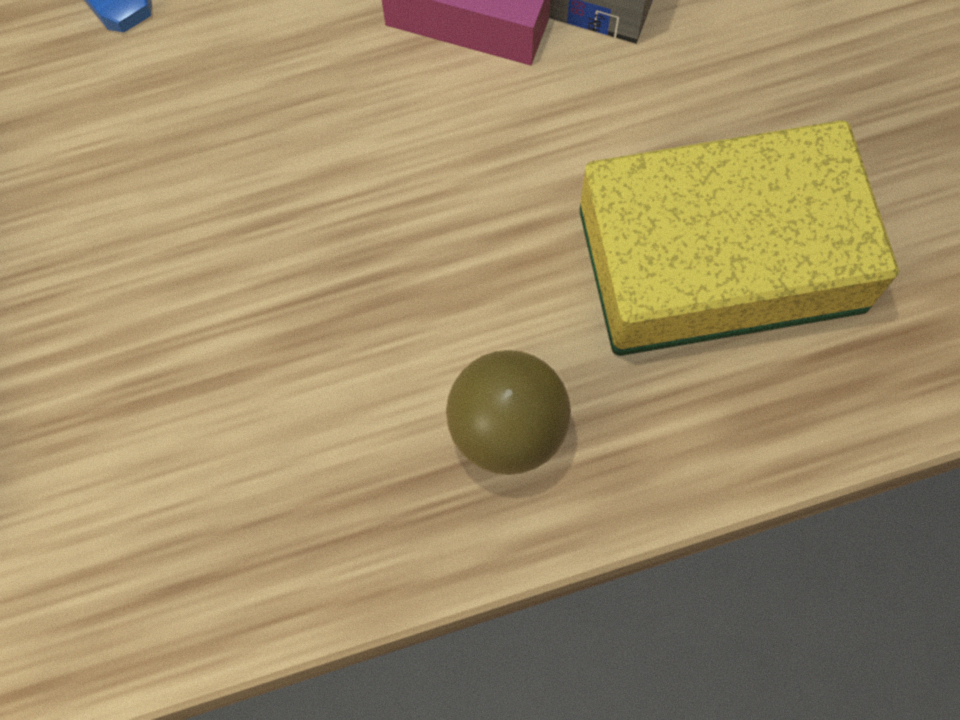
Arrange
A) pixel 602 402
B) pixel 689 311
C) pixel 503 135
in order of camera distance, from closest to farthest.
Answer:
pixel 689 311 < pixel 602 402 < pixel 503 135

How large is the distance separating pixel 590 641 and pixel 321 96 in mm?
783

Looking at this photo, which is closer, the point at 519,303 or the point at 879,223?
the point at 879,223

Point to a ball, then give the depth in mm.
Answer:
[508,412], 337 mm

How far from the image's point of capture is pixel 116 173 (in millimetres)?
412

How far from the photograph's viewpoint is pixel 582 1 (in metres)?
0.415

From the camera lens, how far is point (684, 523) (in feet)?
1.193

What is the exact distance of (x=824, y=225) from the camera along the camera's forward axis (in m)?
0.363

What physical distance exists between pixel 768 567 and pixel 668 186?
819 mm

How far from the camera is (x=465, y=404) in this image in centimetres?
34.2

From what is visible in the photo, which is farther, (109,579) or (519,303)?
(519,303)

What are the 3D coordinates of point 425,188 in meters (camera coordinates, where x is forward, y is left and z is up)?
(0.408, 0.020, 0.063)

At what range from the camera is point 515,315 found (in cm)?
39.0

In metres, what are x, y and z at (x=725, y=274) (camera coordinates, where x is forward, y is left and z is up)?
(0.357, -0.079, 0.027)

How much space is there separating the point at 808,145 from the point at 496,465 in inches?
5.92

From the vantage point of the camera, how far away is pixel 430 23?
421 millimetres

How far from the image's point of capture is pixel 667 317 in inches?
14.00

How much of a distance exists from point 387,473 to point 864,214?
178mm
